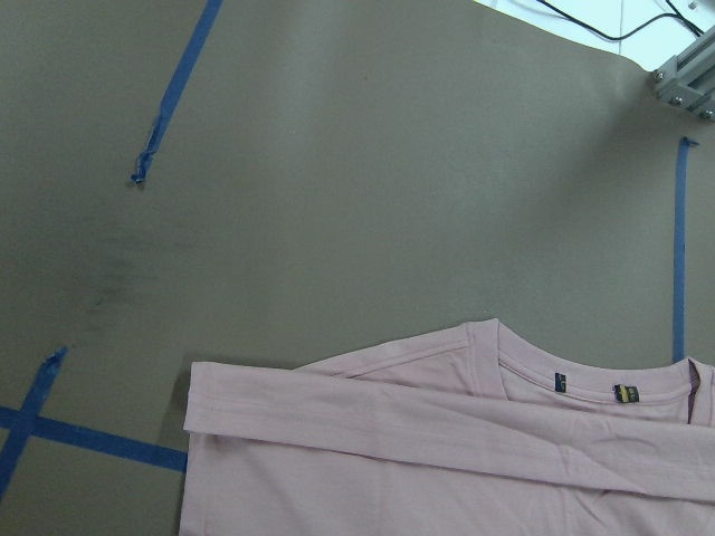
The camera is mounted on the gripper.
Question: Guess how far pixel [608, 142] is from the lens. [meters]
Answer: Roughly 0.429 meters.

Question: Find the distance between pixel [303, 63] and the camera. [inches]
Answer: Depth: 15.0 inches.

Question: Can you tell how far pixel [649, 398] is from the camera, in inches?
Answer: I'd say 14.4 inches.

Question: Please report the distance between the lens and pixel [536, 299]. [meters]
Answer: About 0.368 meters from the camera.

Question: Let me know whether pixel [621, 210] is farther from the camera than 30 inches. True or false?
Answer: false

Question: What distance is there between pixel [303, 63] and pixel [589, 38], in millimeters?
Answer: My estimate is 411 millimeters.

